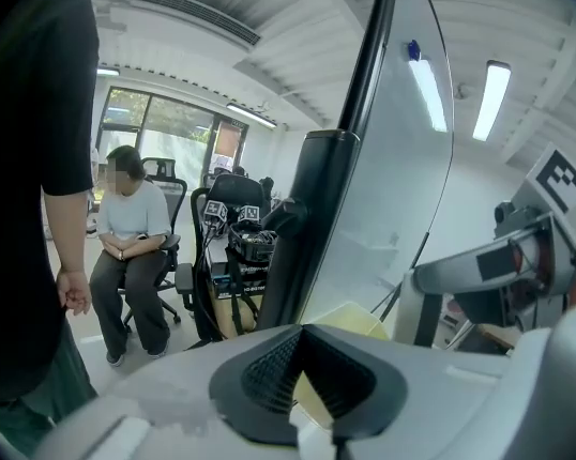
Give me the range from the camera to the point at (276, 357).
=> around 2.7 in
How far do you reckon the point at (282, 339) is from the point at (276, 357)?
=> around 0.4 in
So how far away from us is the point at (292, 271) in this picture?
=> around 5.0 in
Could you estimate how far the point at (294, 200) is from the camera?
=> around 4.5 in
